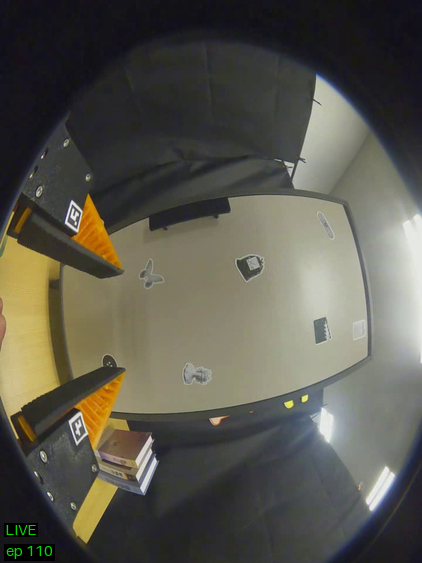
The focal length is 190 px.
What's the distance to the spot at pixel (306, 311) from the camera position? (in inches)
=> I'd say 11.3 inches.
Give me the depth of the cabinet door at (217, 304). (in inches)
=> About 11.6 inches from the camera.
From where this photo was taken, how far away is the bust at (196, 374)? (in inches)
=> Close to 10.8 inches.
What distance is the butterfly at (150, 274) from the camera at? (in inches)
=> 12.0 inches or so.
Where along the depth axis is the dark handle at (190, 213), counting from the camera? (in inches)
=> About 12.4 inches.
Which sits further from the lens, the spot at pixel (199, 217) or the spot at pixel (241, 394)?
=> The spot at pixel (199, 217) is further away.
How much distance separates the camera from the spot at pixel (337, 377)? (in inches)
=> Close to 10.3 inches.
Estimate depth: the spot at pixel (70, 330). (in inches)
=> 11.5 inches or so.
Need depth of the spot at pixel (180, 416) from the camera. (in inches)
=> I'd say 10.2 inches.
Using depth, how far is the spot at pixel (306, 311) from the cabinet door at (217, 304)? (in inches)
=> It's about 7.1 inches.
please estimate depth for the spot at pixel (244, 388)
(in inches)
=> 10.5 inches from the camera.
